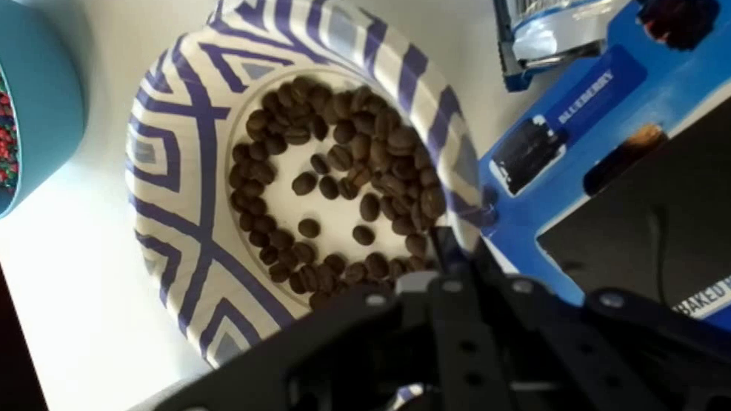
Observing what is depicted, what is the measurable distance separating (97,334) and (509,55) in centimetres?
44.8

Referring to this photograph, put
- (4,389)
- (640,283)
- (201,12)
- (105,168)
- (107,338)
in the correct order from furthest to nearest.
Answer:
(4,389) → (107,338) → (105,168) → (201,12) → (640,283)

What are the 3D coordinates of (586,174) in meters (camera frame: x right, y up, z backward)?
(0.078, 0.011, -0.193)

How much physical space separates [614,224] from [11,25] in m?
0.367

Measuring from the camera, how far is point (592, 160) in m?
0.191

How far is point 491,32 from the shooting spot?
0.775ft

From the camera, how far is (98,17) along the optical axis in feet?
1.187

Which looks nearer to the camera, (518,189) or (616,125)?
(616,125)

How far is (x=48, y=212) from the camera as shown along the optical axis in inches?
18.56

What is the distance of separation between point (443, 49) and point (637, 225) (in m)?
0.114

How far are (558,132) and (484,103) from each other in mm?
55

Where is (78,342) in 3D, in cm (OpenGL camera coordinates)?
(-27.8, -13.3, -52.0)

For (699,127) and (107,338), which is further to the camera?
(107,338)

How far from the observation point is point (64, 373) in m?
0.559

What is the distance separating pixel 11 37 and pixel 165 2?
0.103 meters

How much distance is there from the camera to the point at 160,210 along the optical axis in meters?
0.242

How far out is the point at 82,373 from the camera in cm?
53.5

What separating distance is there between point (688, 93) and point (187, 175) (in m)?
0.195

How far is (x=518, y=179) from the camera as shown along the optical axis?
20.9 cm

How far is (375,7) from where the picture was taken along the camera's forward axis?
0.852ft

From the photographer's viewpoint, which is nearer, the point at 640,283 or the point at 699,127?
the point at 699,127

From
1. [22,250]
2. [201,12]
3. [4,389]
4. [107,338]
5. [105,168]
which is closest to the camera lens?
[201,12]

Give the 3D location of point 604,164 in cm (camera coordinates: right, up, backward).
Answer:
(8.2, 1.4, -18.9)
